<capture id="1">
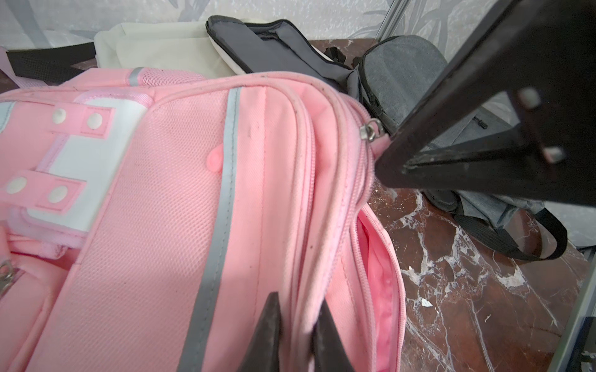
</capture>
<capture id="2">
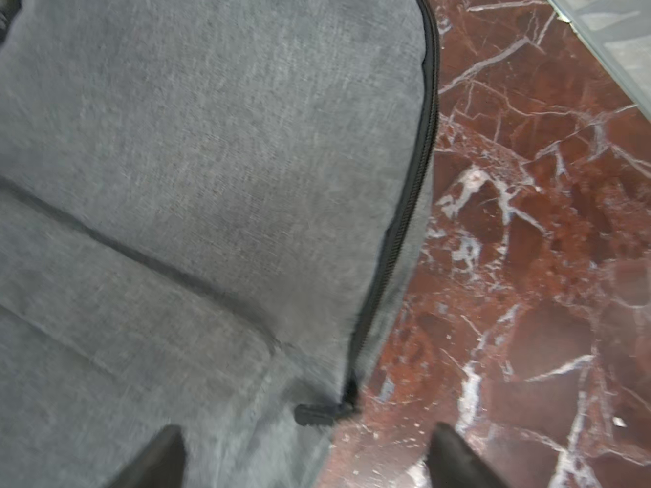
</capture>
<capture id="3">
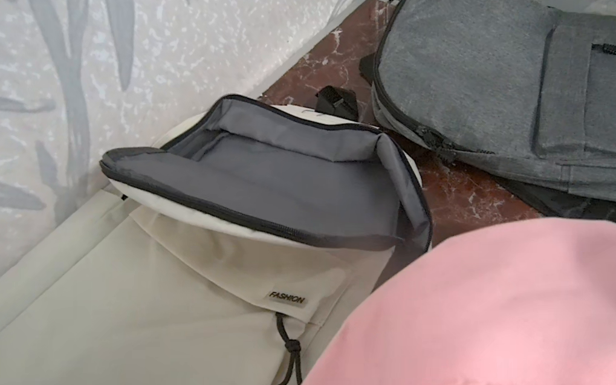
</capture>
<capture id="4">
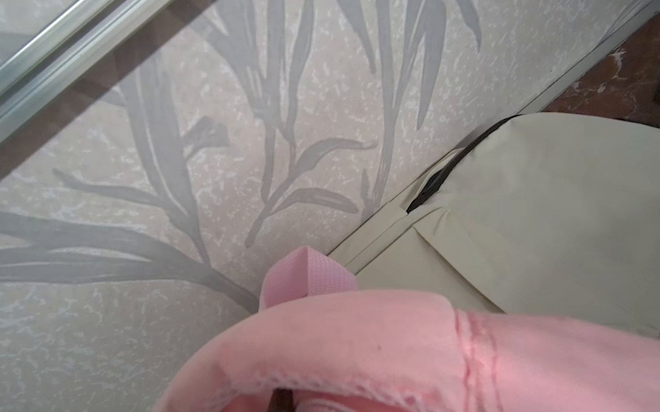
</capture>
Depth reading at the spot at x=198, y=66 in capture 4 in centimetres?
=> Approximately 27.8 cm
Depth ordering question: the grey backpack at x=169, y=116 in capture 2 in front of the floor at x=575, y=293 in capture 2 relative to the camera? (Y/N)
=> Y
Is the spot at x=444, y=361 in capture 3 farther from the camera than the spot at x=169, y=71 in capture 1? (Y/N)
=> N
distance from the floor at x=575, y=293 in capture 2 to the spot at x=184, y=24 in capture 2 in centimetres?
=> Approximately 32.7 cm
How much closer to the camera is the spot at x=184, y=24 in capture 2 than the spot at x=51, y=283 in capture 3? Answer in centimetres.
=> 23.6 cm
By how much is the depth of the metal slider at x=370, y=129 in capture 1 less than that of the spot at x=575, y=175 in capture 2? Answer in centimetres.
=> 19.2 cm
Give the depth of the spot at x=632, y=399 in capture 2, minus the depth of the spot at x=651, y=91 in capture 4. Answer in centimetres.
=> -20.0 cm
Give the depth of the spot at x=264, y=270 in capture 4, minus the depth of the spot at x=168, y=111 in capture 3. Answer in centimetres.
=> -9.2 cm
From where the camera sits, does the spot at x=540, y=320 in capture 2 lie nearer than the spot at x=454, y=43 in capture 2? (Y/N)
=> Y
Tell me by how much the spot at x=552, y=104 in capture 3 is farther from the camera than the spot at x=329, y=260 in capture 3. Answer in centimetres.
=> Approximately 7.9 cm
